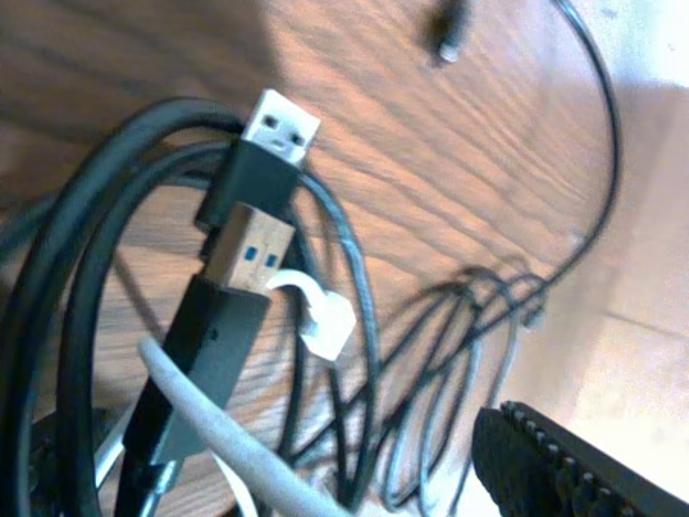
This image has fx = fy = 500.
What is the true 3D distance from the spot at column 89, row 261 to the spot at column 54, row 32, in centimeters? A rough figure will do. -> 4 cm
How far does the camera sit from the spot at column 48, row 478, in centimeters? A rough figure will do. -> 7 cm
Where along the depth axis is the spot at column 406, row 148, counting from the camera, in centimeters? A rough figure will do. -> 19 cm
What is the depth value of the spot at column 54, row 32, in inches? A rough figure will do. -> 3 in
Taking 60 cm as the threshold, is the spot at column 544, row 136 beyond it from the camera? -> Nope
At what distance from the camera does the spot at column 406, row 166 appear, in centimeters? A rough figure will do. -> 19 cm
